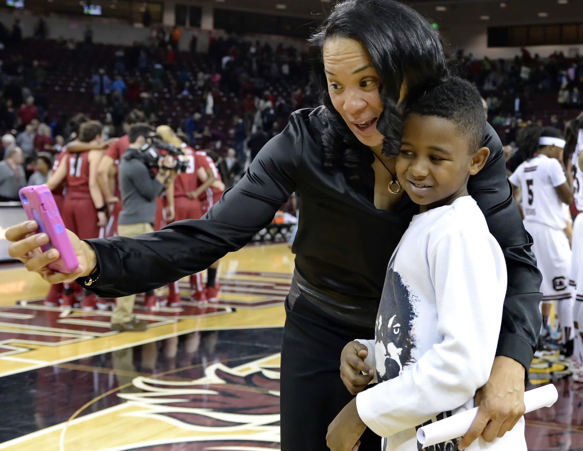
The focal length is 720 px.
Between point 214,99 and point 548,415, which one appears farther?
point 214,99

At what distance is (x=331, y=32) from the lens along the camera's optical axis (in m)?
1.52

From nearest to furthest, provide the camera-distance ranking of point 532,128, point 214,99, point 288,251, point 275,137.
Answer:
point 275,137
point 532,128
point 288,251
point 214,99

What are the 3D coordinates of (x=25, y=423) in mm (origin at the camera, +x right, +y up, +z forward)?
(-1400, -1040, 3842)

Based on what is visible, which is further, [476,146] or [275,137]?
[275,137]

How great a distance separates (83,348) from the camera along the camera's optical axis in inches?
220

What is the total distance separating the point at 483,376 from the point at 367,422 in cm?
23

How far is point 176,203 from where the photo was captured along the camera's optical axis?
7683 mm

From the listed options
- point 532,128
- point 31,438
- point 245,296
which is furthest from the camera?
point 245,296

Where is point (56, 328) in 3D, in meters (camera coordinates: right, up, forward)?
(-2.02, -0.89, 6.27)

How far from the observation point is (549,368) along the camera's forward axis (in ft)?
16.8

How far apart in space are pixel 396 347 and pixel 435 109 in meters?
0.47

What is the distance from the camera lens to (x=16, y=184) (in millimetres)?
11310

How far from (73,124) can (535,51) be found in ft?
74.9

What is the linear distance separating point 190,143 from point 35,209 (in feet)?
59.2

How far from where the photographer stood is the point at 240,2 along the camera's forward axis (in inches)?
1093

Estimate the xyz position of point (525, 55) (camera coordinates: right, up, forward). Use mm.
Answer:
(8747, 6351, 26781)

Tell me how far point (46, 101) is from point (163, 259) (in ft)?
60.5

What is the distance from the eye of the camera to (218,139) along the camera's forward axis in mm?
19045

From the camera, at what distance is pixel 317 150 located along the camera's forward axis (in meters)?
1.71

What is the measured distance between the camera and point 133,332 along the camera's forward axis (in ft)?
20.4

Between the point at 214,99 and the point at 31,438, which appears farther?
the point at 214,99

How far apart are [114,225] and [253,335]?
2.34 m
